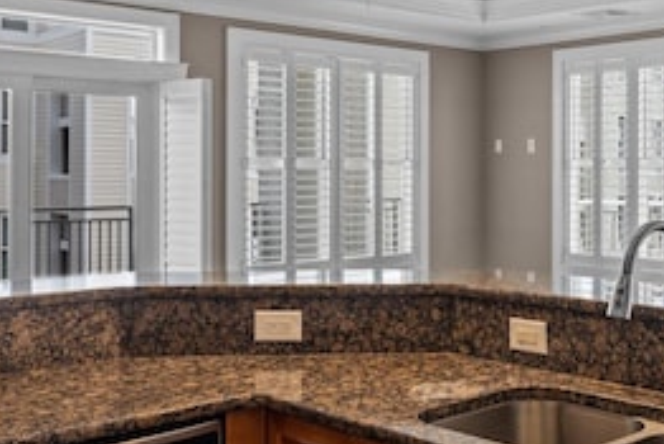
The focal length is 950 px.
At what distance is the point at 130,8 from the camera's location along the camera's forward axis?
19.5 ft

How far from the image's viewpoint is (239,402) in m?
2.25

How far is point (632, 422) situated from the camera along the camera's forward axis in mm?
2060

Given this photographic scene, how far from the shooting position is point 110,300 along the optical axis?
2730 millimetres

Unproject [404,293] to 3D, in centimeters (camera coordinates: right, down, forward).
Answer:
(21, 20, 272)

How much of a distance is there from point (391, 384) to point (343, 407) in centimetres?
24

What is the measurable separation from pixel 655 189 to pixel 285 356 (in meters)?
4.62

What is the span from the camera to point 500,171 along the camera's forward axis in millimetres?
7870

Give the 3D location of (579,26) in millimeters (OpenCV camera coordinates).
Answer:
(1871, -1484, 6928)

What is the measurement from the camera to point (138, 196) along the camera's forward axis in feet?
20.0

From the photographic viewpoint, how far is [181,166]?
6.15 m

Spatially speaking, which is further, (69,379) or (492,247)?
(492,247)

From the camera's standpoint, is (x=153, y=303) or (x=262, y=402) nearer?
(x=262, y=402)

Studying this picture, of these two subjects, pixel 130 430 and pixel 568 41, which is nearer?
pixel 130 430

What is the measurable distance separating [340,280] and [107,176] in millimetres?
4595

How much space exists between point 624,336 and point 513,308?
1.18 feet

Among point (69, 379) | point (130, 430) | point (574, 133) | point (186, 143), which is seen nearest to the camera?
point (130, 430)

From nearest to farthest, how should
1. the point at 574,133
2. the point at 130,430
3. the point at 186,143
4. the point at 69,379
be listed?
1. the point at 130,430
2. the point at 69,379
3. the point at 186,143
4. the point at 574,133

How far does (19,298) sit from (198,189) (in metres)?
3.59

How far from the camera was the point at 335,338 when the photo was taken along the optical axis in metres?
2.72

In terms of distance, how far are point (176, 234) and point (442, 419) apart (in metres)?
4.20

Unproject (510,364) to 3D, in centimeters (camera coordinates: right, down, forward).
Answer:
(48, 38, 252)

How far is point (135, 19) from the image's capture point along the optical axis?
234 inches
